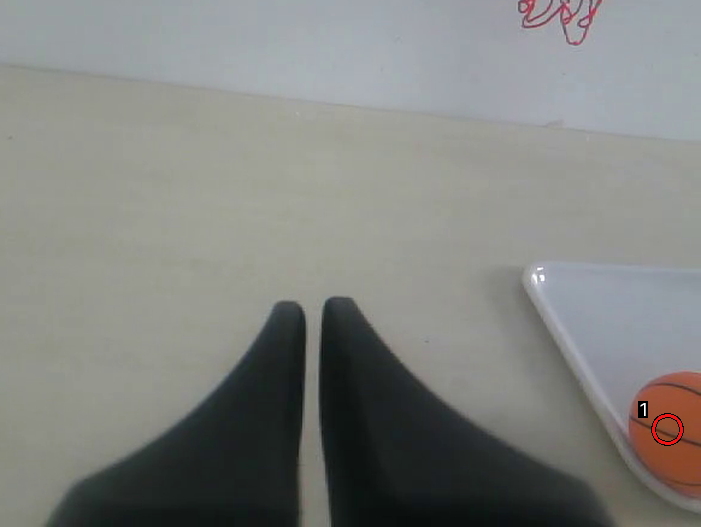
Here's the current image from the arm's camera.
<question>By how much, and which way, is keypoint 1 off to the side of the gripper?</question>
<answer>7.0 inches to the right</answer>
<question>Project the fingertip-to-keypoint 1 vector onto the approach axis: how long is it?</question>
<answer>5.7 inches</answer>
